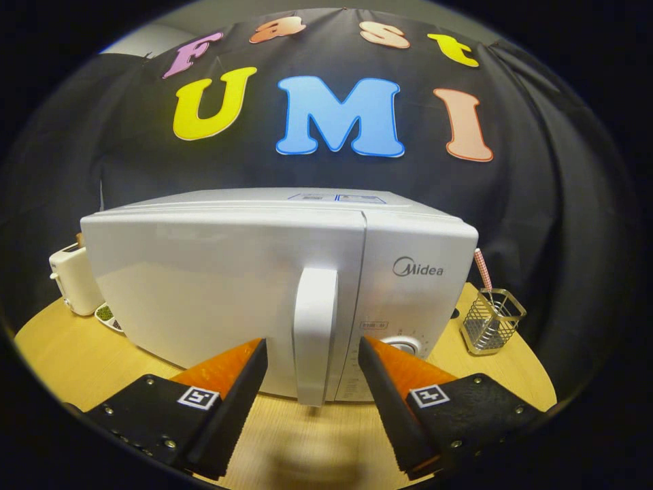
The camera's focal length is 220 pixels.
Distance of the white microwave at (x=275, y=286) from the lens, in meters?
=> around 0.130 m
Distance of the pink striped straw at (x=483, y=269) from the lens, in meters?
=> around 0.302 m
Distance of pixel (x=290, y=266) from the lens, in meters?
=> around 0.124 m
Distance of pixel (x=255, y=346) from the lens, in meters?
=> around 0.123 m
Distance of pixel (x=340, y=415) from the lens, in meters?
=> around 0.182 m
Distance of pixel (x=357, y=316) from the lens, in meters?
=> around 0.135 m
